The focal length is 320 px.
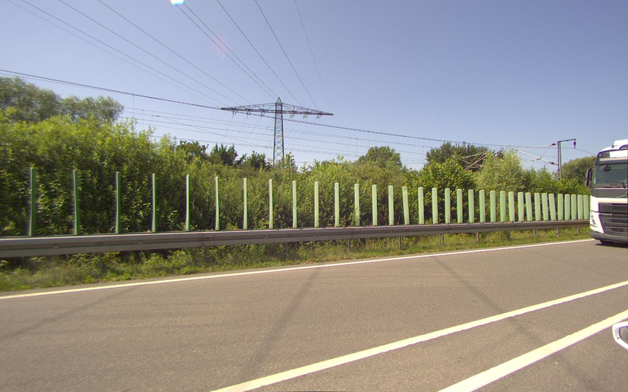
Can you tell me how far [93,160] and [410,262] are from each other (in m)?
8.35

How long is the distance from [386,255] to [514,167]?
14738mm

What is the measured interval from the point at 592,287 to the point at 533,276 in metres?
0.97

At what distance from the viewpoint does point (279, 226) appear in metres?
8.35

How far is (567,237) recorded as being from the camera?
43.6 feet

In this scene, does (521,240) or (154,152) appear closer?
(154,152)

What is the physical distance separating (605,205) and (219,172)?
1476 cm

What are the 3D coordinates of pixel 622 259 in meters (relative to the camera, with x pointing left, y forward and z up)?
(-8.04, 8.46, -1.54)

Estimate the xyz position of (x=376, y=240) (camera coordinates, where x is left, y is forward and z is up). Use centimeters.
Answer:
(-188, 1012, -128)

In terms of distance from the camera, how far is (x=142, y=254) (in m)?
8.37

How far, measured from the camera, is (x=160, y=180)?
361 inches

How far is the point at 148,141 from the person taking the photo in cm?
906

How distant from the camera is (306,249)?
28.8ft

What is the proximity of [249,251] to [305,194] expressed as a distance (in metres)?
4.89

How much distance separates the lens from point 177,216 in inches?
370

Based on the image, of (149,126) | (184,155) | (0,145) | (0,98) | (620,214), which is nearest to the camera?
(0,145)

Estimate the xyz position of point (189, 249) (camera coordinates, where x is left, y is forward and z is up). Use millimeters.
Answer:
(2851, 7260, -1117)

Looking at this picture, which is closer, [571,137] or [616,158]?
[616,158]

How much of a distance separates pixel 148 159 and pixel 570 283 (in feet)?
33.9

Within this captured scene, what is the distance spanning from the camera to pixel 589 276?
645 cm

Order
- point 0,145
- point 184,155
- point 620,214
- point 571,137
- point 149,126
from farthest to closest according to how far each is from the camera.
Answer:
point 571,137 → point 620,214 → point 184,155 → point 149,126 → point 0,145

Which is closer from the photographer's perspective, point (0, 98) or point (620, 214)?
point (620, 214)

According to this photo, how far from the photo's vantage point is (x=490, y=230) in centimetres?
1335
